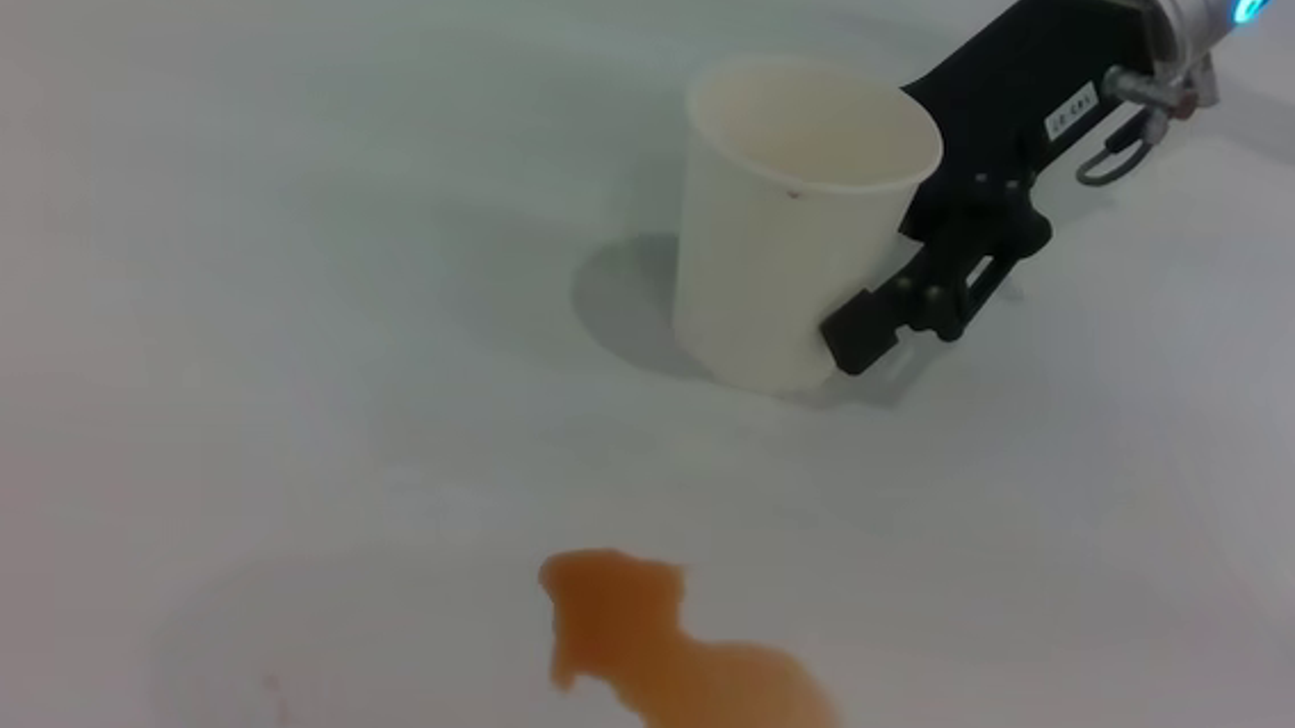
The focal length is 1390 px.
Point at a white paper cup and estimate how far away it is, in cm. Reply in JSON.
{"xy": [810, 156], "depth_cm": 41.0}
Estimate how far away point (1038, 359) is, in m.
0.449
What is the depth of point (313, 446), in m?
0.373
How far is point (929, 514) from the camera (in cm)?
38.4
